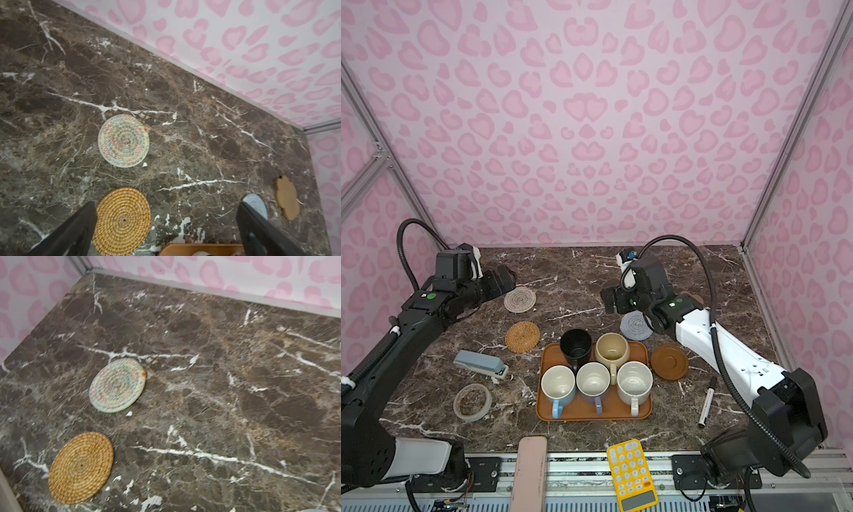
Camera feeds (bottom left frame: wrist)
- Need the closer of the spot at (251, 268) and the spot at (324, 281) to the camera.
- The spot at (324, 281) is closest.
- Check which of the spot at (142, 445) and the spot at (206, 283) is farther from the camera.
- That's the spot at (206, 283).
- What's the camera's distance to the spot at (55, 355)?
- It's roughly 581 mm from the lens.
